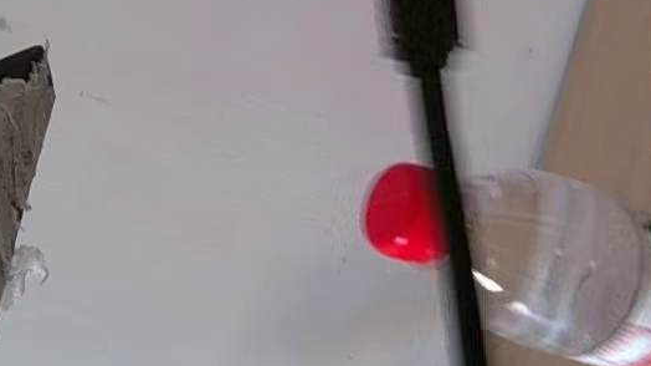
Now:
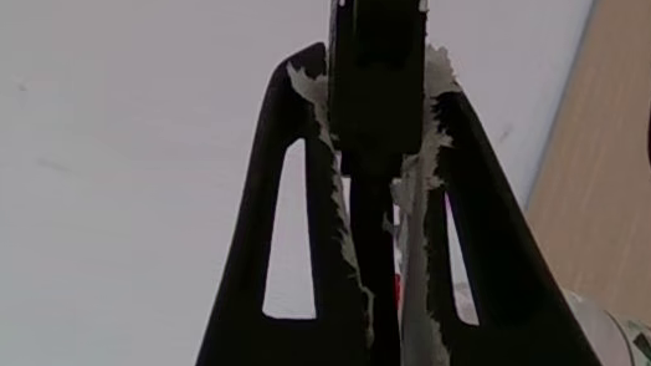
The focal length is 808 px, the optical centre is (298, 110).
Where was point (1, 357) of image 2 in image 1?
[54, 278]
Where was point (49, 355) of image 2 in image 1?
[97, 275]
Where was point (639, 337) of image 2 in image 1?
out of view
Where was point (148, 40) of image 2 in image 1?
out of view
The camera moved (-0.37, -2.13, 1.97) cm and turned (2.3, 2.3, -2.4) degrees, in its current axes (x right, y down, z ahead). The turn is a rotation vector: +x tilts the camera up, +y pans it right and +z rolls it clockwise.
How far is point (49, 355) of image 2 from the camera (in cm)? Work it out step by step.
In image 1: (97, 275)
Lens distortion: small
Corrected for the turn = (97, 275) rotated by (-2.3, -2.3, 2.4) degrees = (53, 302)
Shift in y = 302 - 355 = -53 px
Pixels from centre = 302 - 110 = 192 px
Depth = (focal length × move down - pixels from centre × move ahead) / shift = (808 × (-2.13) - 192 × 1.97) / (-53) = (-1721.04 - 378.24) / (-53) = -2099.28 / (-53) = 39.6 cm
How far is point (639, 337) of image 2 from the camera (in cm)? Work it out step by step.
In image 1: out of view, so can't triangulate
Depth ≈ 28.8 cm
